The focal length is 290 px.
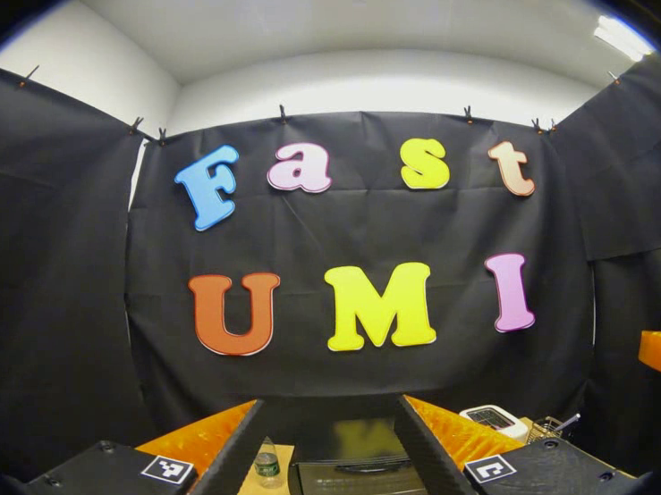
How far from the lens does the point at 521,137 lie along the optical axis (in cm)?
88.8

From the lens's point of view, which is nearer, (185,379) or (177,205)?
(185,379)

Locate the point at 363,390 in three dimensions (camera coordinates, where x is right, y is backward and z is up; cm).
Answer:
(9.8, -74.0, -47.4)

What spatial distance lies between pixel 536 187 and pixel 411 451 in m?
1.095

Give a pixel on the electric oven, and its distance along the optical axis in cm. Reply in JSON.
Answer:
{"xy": [358, 473], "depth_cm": 33.7}

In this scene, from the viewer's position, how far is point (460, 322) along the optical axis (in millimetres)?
790

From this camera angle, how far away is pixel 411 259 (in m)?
0.872

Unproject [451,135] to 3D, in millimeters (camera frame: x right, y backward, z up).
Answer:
(461, -964, 509)

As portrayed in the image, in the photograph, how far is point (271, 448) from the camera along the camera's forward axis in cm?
45.4

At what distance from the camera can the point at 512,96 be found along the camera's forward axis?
1061 millimetres

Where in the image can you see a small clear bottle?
[267, 464]

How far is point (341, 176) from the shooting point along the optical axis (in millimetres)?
935

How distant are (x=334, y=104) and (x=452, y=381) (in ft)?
4.288

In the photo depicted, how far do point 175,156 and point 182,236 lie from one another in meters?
0.388

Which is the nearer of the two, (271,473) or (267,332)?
(271,473)

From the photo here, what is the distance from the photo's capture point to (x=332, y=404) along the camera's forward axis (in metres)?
0.726

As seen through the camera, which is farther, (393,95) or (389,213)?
(393,95)

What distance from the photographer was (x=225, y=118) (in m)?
1.191

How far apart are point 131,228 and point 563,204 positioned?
61.96 inches
